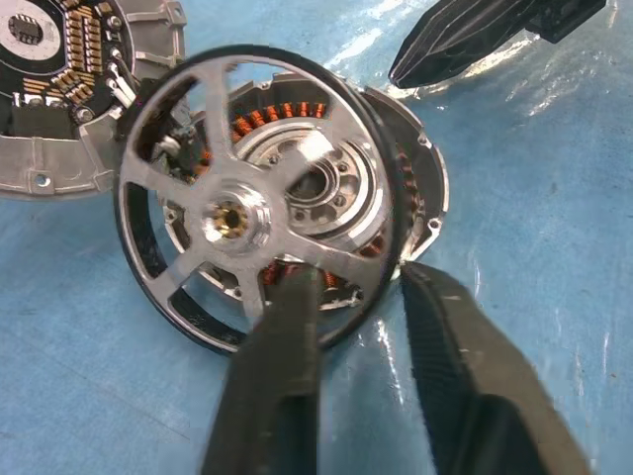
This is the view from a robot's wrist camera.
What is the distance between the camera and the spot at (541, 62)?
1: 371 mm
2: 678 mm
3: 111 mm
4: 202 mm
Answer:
4
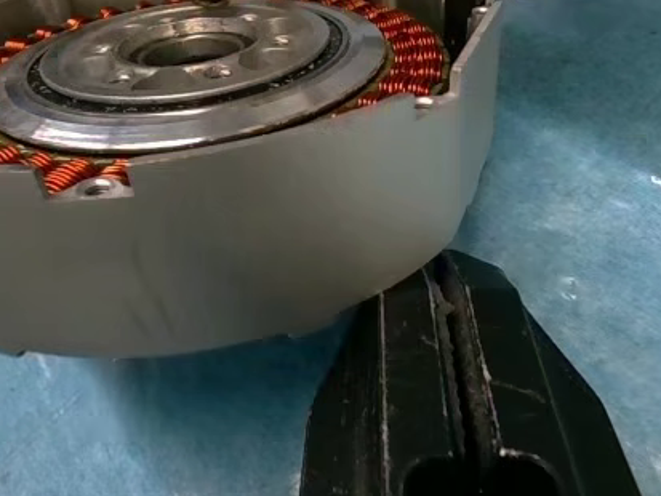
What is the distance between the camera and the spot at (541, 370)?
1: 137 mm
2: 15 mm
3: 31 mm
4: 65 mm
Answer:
4
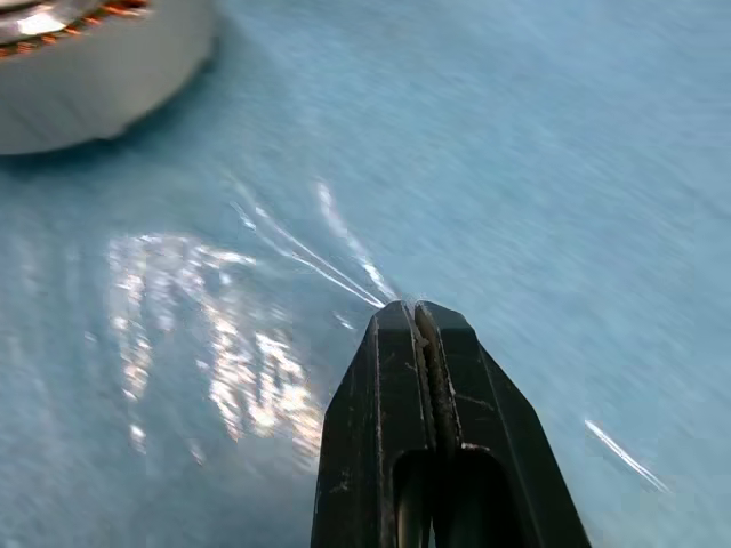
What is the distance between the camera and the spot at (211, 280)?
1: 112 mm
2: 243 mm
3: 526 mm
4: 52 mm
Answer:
1
